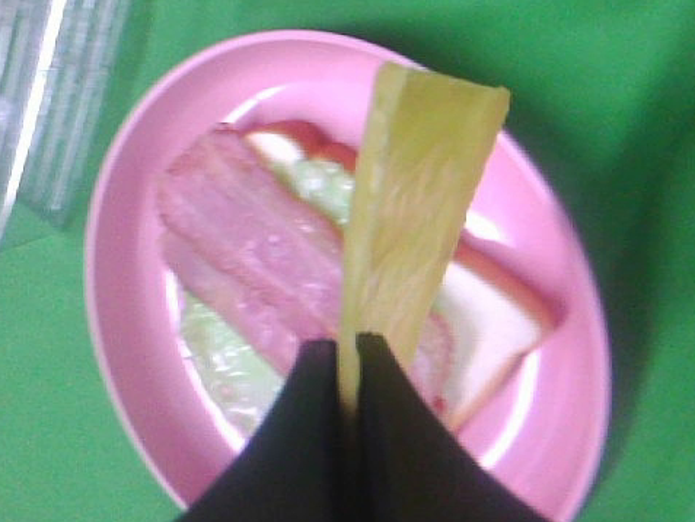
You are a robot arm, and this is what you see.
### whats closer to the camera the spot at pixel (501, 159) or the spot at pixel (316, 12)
The spot at pixel (501, 159)

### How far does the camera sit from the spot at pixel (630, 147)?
9.3 inches

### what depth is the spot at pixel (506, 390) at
10.4 inches

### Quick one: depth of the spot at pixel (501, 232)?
9.9 inches

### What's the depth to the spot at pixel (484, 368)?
9.7 inches

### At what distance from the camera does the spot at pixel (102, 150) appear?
13.1 inches

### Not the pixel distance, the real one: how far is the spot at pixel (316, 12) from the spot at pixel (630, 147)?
4.9 inches

